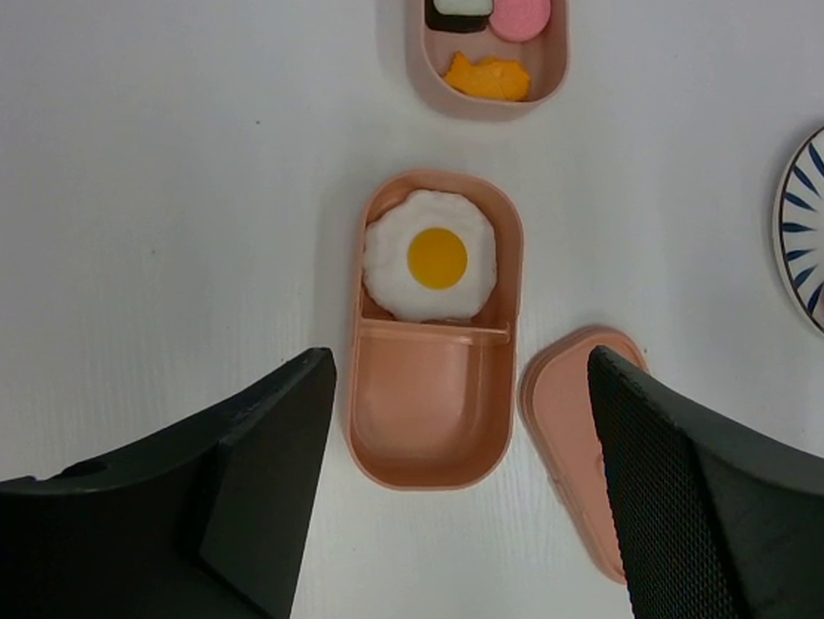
The z-distance from the camera to the fried egg is 37 cm.
Width-wise, the fried egg comes in at 9 cm.
The camera's distance to the sushi roll at (460, 3) comes out to 37 cm.
As far as I can tell, the pink round is 39 cm from the camera.
